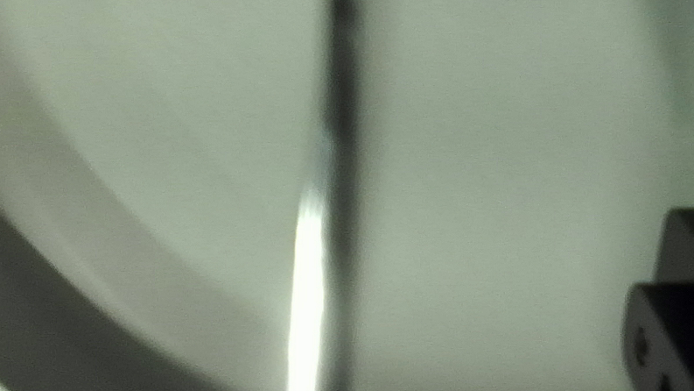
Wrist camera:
How far apart, point to point, are the point at (644, 86) and the fork at (334, 75)?
=> About 2.4 inches apart.
How far away does the point at (26, 39) sit from the point where this was shot?
=> 7.0 inches from the camera.
What distance separates the point at (26, 39) from the point at (430, 86)?
=> Best guess: 3.0 inches.
Checking: how far is the fork at (334, 75) from my camera right now?
=> Close to 7.2 inches.
Please tell me the depth of the point at (430, 86) as seen from the camera.
=> 7.3 inches from the camera.
Estimate depth: the point at (660, 105).
=> It's about 7.5 inches away.
Looking at this photo, what's the depth of the point at (644, 86)?
=> About 7.4 inches.
